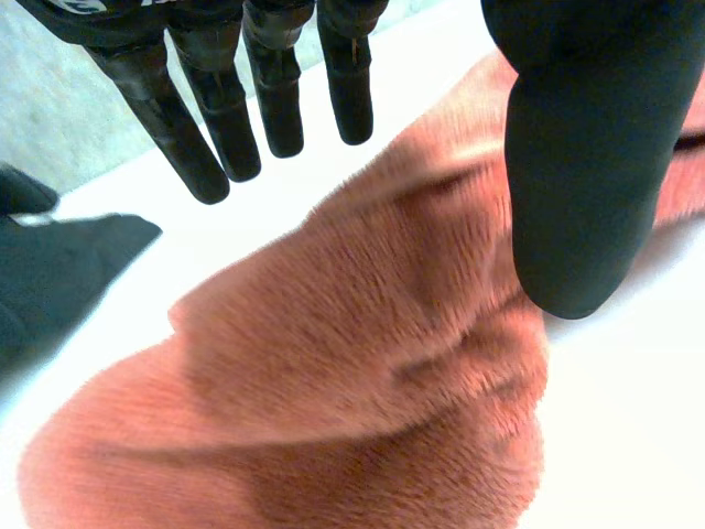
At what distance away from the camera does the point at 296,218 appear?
34.3cm

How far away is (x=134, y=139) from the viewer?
24.46 inches

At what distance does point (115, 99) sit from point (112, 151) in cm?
7.1

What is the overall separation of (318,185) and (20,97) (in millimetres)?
441

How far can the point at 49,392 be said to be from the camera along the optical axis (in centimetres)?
26.4

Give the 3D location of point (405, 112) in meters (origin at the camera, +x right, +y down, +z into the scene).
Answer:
(0.054, -0.161, 0.448)

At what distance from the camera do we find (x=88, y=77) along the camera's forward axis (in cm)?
56.3

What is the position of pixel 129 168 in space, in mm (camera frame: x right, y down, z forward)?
(-311, -139, 596)

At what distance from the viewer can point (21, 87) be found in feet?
1.747

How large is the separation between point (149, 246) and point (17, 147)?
1.142 ft

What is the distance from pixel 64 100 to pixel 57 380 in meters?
0.452

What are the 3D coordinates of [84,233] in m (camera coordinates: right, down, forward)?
(-0.220, -0.029, 0.351)

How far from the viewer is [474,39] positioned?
555mm

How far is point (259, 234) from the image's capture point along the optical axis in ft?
1.109

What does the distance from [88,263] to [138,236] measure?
4.9 centimetres

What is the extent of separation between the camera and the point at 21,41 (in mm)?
516

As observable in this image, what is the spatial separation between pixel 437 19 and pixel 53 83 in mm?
576

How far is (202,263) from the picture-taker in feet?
1.082
